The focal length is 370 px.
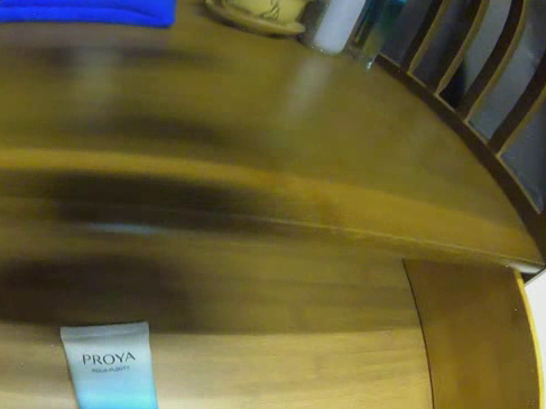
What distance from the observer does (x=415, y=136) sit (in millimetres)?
235

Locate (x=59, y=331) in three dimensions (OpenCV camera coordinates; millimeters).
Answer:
(-110, 76, 158)

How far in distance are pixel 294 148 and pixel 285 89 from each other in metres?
0.069

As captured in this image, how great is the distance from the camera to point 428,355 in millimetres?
255

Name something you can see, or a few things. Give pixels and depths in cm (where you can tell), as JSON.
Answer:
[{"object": "folded blue cloth", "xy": [84, 5]}, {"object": "saucer", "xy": [256, 21], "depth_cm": 26.8}]

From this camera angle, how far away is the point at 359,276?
28.0 cm

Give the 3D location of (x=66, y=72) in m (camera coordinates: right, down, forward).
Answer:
(-0.085, -0.076, 0.141)

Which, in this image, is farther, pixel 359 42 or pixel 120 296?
pixel 359 42

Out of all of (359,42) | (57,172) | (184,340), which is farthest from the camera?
(359,42)

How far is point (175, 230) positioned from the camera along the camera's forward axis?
10.5 cm

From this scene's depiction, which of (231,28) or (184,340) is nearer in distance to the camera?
(184,340)

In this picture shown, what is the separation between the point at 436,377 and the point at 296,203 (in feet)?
0.735

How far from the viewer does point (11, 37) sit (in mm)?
162

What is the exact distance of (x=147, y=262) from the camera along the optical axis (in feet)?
0.690

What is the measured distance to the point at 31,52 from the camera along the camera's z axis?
151 mm

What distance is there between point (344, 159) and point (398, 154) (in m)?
0.053

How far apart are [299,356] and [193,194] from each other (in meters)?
0.156

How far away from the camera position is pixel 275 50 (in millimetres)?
258
